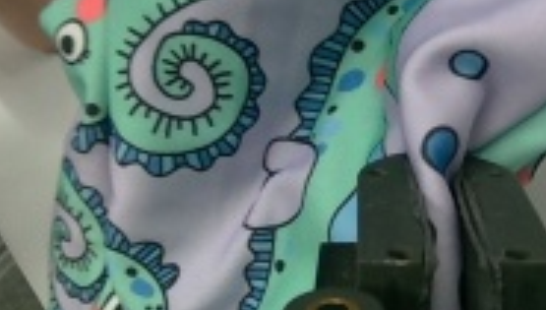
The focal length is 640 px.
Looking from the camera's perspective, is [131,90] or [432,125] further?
[131,90]

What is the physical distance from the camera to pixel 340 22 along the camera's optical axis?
13.6cm

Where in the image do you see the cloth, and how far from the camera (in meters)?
[370, 31], 0.135 meters

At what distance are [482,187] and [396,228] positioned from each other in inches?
0.67

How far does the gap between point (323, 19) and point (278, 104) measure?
20 millimetres

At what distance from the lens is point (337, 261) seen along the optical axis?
3.61 inches

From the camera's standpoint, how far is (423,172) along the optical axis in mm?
95

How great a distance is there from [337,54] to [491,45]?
0.047 m

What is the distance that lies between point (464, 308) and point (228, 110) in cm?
6.9

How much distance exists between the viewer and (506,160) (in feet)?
0.339

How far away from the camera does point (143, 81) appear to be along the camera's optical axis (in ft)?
0.441

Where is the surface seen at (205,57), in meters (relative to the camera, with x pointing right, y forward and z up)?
(-0.013, 0.132, 0.019)

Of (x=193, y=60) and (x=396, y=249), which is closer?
(x=396, y=249)

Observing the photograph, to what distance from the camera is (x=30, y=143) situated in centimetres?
32.7

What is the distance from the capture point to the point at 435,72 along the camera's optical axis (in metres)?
0.096

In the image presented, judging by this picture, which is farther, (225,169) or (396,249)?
(225,169)

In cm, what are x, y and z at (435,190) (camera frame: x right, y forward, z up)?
(2.4, 9.3, -0.5)

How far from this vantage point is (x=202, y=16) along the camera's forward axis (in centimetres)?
12.8
